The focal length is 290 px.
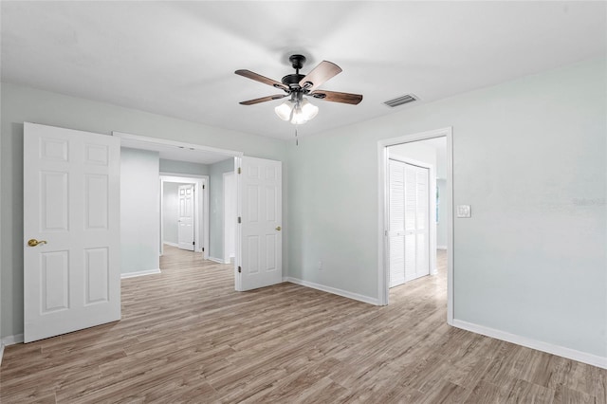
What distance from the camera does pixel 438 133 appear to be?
3324 mm

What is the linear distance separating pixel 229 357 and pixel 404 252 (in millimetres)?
3506

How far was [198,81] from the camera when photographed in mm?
2828

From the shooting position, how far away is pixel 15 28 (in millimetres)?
1987

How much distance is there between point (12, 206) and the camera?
2.83m

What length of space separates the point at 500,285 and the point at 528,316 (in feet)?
1.06

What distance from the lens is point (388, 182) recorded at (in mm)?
3939

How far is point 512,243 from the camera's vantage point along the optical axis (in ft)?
9.21

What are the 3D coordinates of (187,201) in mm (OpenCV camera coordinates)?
(-3752, -15, 9391)

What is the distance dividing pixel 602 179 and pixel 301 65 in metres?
2.63

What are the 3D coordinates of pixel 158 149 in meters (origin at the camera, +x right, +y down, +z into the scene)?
(-2.92, -1.06, 5.88)

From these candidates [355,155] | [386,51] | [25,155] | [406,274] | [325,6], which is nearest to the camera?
[325,6]

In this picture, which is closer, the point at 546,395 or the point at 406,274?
the point at 546,395

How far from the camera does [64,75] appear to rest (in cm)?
268

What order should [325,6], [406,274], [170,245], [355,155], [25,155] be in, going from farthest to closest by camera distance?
1. [170,245]
2. [406,274]
3. [355,155]
4. [25,155]
5. [325,6]

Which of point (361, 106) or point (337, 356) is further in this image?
point (361, 106)

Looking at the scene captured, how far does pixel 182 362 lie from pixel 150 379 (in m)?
0.28

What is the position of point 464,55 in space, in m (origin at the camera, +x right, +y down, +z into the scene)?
(1.30, -1.19, 2.36)

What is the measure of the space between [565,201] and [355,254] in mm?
2395

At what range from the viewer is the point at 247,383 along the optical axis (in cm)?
216

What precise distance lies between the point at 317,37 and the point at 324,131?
2.54 m

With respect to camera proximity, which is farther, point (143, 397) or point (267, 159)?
point (267, 159)

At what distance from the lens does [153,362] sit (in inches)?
96.6
